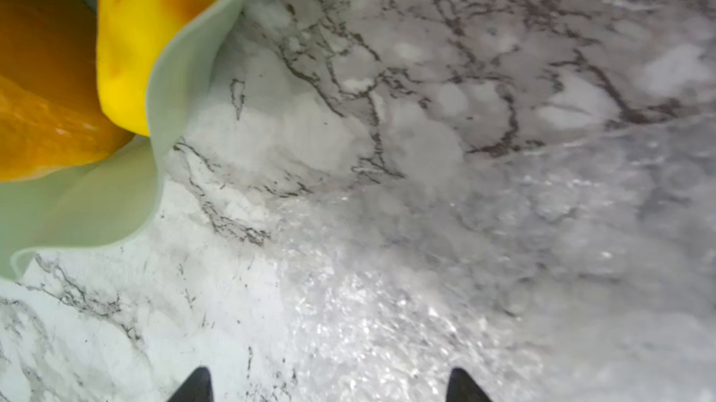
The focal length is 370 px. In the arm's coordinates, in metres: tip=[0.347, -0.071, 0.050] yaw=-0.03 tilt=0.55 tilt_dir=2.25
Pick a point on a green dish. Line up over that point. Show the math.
Green dish: at (71, 220)
Going straight down, the gripper lands at: (365, 313)
Gap right in the image ≈ -0.080 m
Gap up in the image ≈ 0.038 m
Image right, in the arm's axes = (cos(yaw), sin(yaw)) = (cos(-0.03), sin(-0.03)) = (1.000, -0.030)
Image up, in the arm's axes = (-sin(yaw), cos(yaw)) = (0.030, 1.000)
Move = gap right × image right + gap up × image up = -0.080 × (1.000, -0.030) + 0.038 × (0.030, 1.000) = (-0.079, 0.040) m
Target = tip + move = (0.347, -0.071) + (-0.079, 0.040) = (0.268, -0.031) m
Length of the move = √((-0.079)² + 0.040²) = 0.089 m
Lined up before the move (within 0.02 m)? 0.089 ≥ 0.02, so no
